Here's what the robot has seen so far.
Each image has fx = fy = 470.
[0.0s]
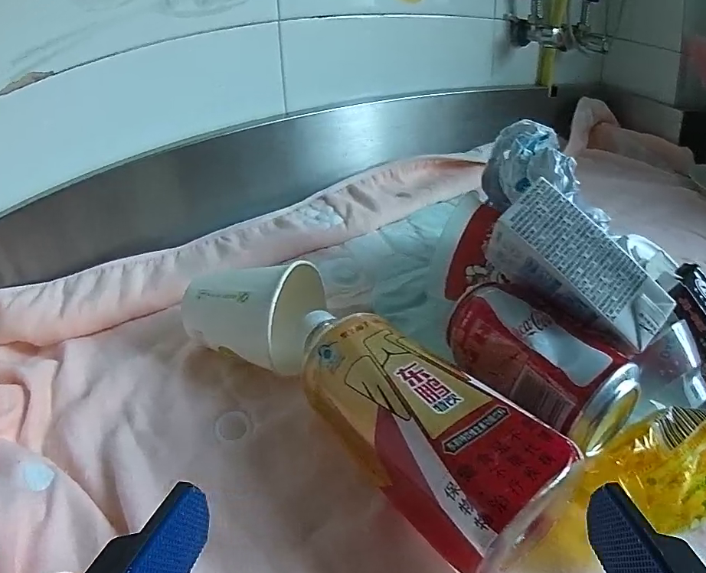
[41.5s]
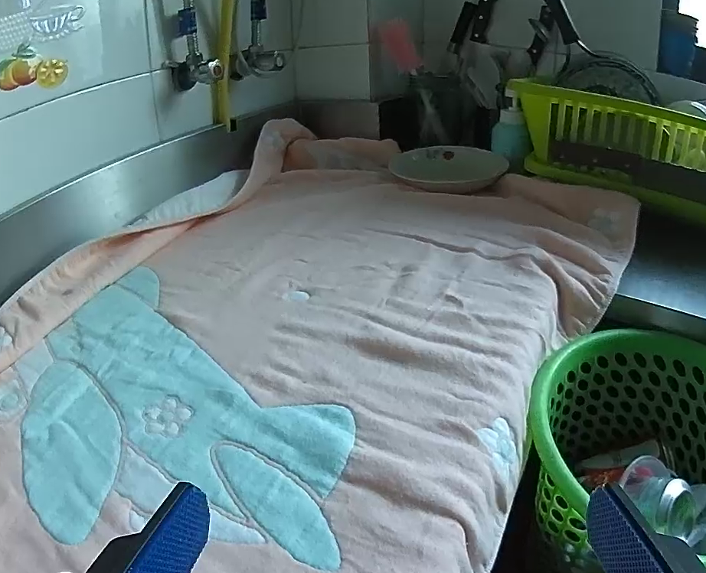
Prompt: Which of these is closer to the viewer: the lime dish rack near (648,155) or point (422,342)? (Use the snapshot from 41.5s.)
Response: Point (422,342)

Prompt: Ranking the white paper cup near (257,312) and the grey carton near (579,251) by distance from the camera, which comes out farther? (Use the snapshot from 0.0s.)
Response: The white paper cup

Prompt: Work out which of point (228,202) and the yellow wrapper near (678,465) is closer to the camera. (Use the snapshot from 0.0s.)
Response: The yellow wrapper near (678,465)

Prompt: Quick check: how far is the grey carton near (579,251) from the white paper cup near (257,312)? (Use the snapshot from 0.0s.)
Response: 186 mm

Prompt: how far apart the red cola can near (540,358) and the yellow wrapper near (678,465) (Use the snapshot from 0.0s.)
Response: 91 mm

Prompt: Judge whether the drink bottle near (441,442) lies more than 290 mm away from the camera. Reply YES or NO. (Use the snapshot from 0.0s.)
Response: NO

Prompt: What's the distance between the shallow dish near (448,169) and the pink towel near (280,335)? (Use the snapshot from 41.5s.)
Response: 468 mm

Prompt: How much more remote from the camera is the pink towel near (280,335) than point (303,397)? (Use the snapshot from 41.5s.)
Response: 64 mm

